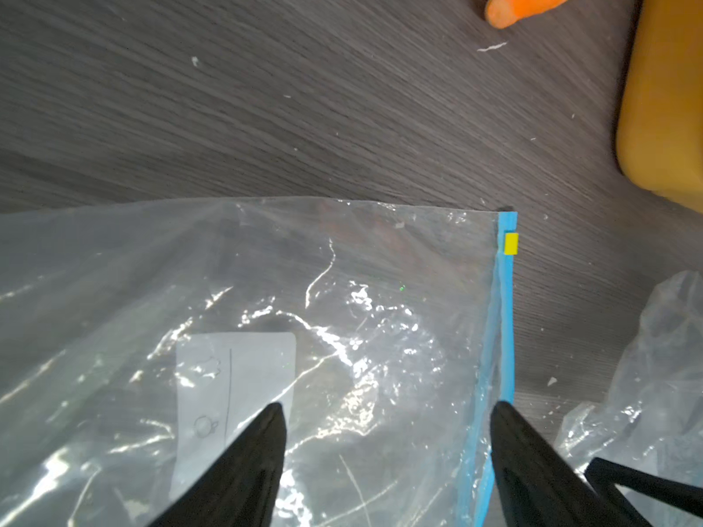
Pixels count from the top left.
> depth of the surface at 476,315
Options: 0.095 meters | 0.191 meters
0.191 meters
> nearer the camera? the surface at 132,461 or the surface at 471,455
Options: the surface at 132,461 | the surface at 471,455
the surface at 132,461
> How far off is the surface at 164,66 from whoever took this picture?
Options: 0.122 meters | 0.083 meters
0.122 meters
